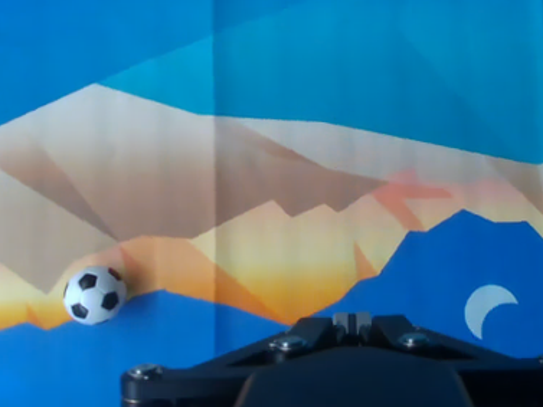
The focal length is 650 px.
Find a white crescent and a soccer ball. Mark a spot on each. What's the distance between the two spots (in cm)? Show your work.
White crescent: pixel (493, 295), depth ≈ 43.0 cm
Soccer ball: pixel (95, 288), depth ≈ 39.2 cm
Difference across the image ≈ 24.7 cm
Depth difference = 43.0 - 39.2 = 3.8 cm
Straight-line distance = sqrt(difference across the image^2 + depth difference^2) = sqrt(24.7^2 + 3.8^2) = 25.0 cm
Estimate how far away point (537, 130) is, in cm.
44.1
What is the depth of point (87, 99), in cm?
43.2
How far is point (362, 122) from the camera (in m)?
0.438
